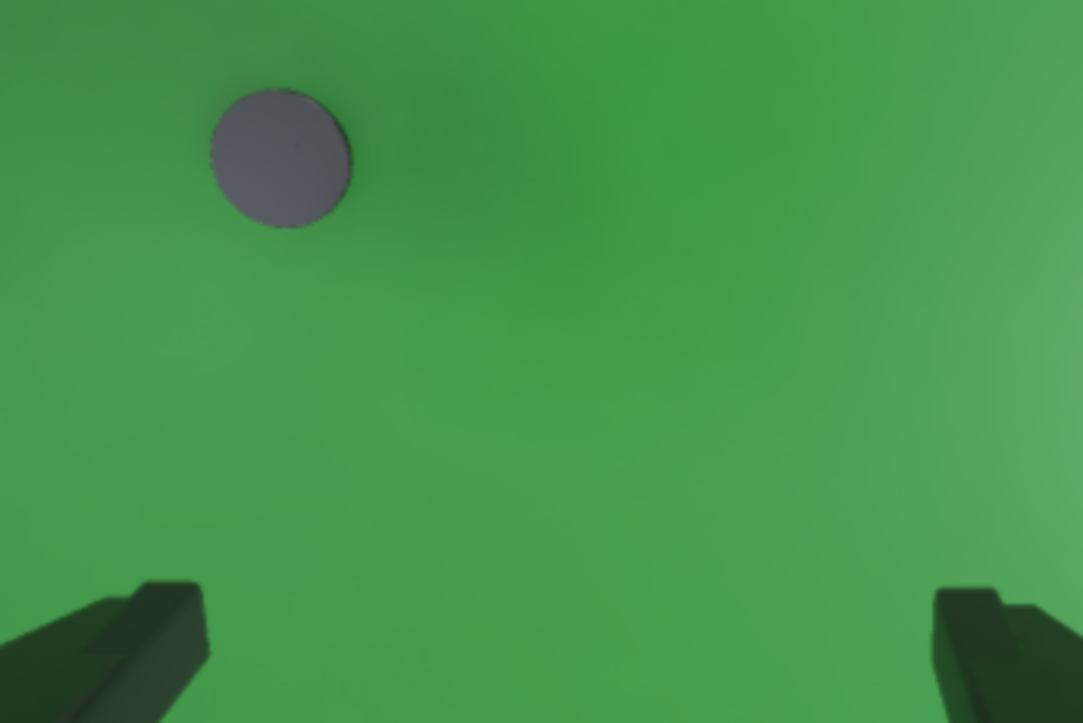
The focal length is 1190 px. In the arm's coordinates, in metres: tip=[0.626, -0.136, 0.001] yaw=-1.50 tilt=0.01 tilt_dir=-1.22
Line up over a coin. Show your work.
Coin: at (280, 158)
Spot straight below the gripper: (619, 399)
Gap right in the picture ≈ -0.047 m
Gap up in the picture ≈ 0.037 m
Picture right, in the arm's axes = (cos(yaw), sin(yaw)) = (cos(-1.50), sin(-1.50)) = (0.071, -0.997)
Picture up, in the arm's axes = (-sin(yaw), cos(yaw)) = (0.997, 0.071)
Move = gap right × picture right + gap up × picture up = -0.047 × (0.071, -0.997) + 0.037 × (0.997, 0.071) = (0.034, 0.049) m
Goal = tip + move = (0.626, -0.136) + (0.034, 0.049) = (0.660, -0.087) m
Distance to move = √(0.034² + 0.049²) = 0.060 m
Lined up before moving (within 0.02 m)? 0.060 ≥ 0.02, so no
